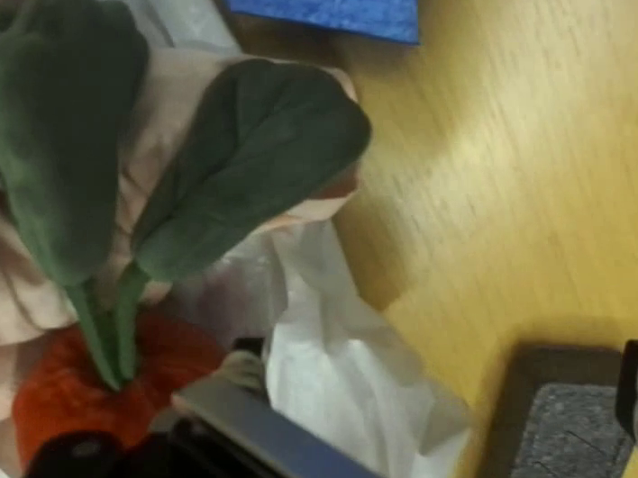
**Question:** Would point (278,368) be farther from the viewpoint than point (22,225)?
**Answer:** yes

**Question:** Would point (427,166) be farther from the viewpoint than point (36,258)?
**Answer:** yes

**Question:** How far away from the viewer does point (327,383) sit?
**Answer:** 22.6 cm

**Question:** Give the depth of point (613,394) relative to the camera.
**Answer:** 25.9 cm

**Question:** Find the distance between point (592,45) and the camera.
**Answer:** 23.6 cm

